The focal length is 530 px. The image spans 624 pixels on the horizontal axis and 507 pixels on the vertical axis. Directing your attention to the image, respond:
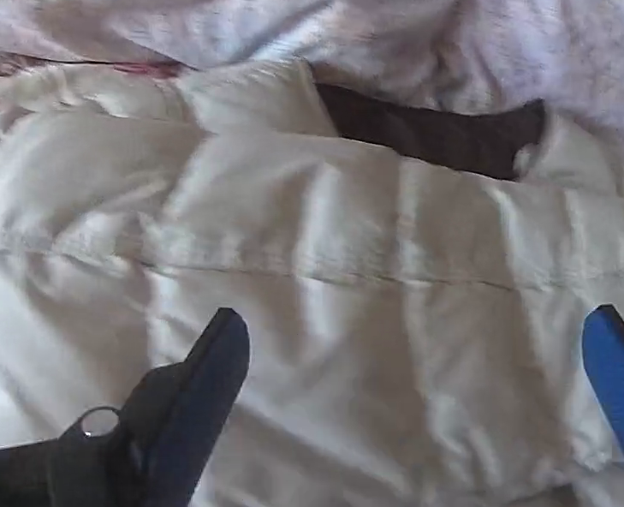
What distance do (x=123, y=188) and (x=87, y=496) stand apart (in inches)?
6.66

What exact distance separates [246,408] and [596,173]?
316 millimetres

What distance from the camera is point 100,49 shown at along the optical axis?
0.346 m

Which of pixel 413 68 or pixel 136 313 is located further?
pixel 413 68

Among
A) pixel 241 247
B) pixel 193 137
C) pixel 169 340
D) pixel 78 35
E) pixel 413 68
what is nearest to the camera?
pixel 169 340

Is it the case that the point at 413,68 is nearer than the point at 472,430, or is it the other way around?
the point at 472,430

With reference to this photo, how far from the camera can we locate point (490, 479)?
186 millimetres

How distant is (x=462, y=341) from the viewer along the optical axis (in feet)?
0.678

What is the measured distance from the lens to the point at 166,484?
0.077 meters

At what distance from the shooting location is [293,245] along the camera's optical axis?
211 millimetres

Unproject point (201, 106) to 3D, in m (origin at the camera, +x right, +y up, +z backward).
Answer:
(-0.069, 0.086, -0.304)

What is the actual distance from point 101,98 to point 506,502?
30.5 cm

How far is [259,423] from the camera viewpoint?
0.173 metres

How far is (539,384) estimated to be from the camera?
8.24 inches

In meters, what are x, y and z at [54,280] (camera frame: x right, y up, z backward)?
(-0.103, -0.013, -0.191)

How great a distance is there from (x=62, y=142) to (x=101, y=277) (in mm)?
72

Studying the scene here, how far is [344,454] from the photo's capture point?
0.174m
